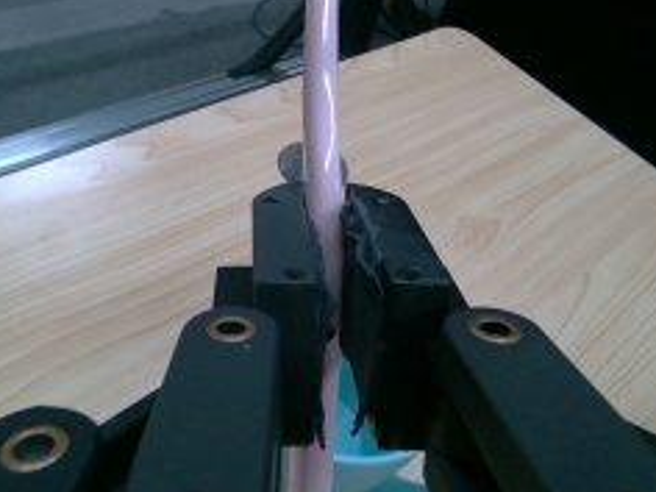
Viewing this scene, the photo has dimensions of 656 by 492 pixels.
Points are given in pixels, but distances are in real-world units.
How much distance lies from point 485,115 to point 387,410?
452 millimetres

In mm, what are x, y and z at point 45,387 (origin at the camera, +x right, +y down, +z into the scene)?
(-134, 68, 275)

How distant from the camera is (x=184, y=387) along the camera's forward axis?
62mm

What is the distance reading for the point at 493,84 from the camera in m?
0.534

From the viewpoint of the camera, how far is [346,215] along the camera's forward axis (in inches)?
3.82

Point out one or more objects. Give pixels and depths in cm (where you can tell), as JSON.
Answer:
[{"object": "teal mug", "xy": [371, 465], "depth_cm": 19.0}, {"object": "pink toothbrush handle", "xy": [321, 62]}]

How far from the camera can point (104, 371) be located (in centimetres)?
28.8

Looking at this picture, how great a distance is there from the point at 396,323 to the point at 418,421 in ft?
0.050

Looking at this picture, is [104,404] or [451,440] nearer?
[451,440]

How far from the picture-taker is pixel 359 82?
0.491 m

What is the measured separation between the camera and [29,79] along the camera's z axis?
4.248ft

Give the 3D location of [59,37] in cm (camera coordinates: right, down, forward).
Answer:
(-66.5, -51.8, 141.0)

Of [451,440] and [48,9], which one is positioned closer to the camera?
[451,440]

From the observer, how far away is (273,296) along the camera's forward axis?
77 mm

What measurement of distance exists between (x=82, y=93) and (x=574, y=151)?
1.144 m

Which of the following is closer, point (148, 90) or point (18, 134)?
point (18, 134)

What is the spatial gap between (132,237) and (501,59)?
1.268 feet

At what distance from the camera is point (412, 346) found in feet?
0.264
